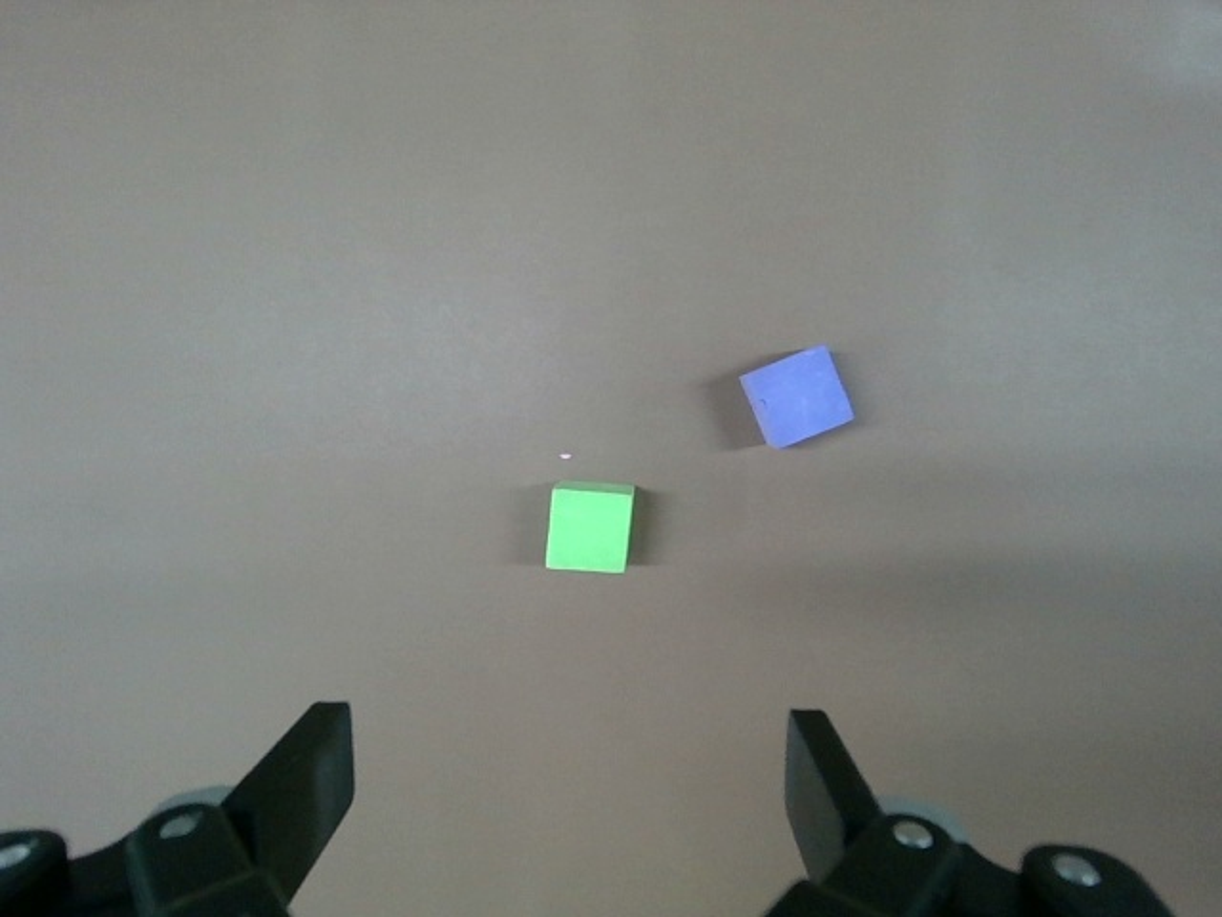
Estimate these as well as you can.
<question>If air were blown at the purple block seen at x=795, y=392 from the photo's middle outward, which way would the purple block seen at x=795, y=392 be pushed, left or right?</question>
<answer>right</answer>
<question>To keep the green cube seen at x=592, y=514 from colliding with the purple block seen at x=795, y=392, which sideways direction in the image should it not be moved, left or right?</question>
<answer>right</answer>
